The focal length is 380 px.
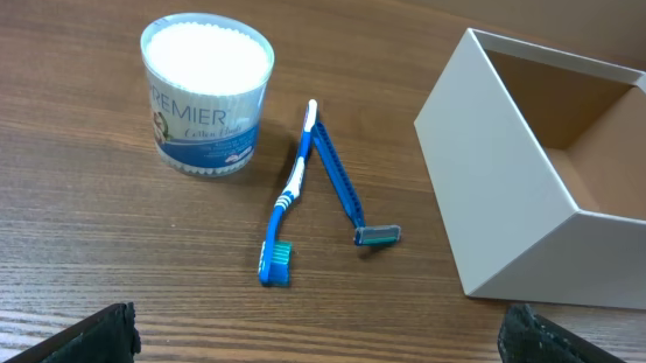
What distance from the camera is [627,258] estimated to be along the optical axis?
22.6 cm

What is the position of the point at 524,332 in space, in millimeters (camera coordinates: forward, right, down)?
(84, 45, 34)

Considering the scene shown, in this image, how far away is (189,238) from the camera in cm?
23.7

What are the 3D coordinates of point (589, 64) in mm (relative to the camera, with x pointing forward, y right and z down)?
(336, 237, -104)

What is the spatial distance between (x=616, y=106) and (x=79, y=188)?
45.9 cm

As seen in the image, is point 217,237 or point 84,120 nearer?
point 217,237

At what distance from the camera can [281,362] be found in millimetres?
203

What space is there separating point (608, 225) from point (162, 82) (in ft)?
0.821

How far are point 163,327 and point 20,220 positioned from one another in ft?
0.353

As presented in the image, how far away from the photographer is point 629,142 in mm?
344

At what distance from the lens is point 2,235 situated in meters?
0.208

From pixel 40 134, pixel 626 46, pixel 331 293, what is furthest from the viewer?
pixel 626 46

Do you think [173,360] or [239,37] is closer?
[173,360]

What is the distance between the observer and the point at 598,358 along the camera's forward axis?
0.212ft

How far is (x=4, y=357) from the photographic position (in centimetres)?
17.3

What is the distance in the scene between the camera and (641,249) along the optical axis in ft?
0.713

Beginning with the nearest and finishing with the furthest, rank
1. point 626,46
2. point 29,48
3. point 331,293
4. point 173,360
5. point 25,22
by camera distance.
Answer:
point 173,360, point 331,293, point 29,48, point 25,22, point 626,46

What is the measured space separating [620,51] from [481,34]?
560 mm

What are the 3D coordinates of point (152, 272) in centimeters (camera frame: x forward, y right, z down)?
(21.6, -9.9, 5.3)

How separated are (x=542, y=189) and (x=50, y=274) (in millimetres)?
273

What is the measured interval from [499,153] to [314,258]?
14.0 cm

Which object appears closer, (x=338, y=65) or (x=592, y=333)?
(x=592, y=333)

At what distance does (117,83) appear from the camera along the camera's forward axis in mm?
310
